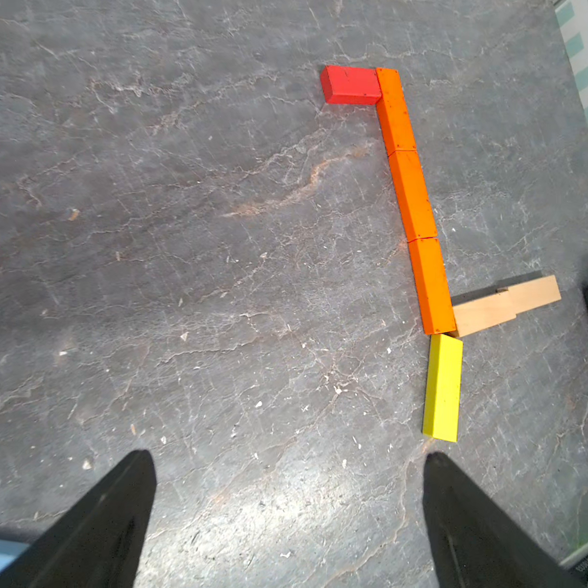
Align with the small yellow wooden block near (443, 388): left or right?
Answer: Right
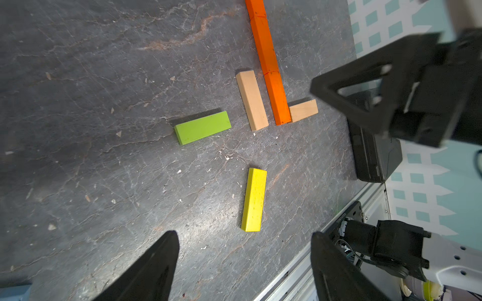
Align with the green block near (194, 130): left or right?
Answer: Left
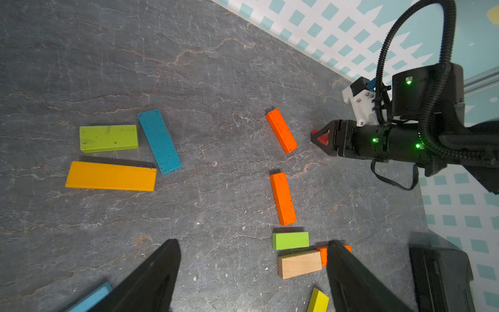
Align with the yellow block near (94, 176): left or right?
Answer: Left
